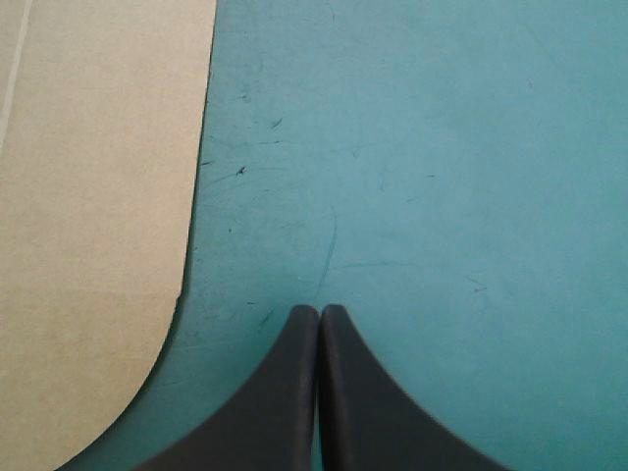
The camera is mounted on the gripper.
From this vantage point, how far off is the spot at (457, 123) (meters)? 0.267 meters.
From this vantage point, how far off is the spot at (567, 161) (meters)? 0.266 meters.
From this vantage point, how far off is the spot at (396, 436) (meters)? 0.068 meters.
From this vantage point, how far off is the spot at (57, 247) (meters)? 0.238 meters.
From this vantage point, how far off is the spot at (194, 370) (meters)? 0.233 meters.
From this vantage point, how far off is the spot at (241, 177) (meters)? 0.253 meters.
